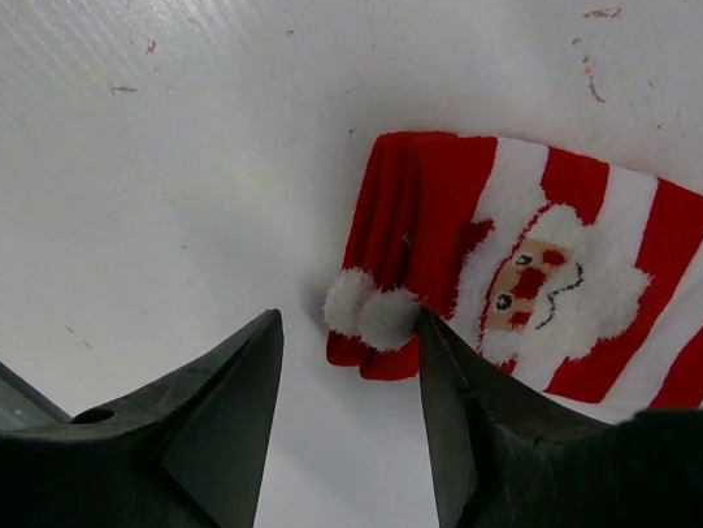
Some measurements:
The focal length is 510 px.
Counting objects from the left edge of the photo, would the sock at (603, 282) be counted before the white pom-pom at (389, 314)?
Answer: no
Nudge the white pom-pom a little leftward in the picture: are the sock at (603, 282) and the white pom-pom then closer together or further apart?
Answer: further apart
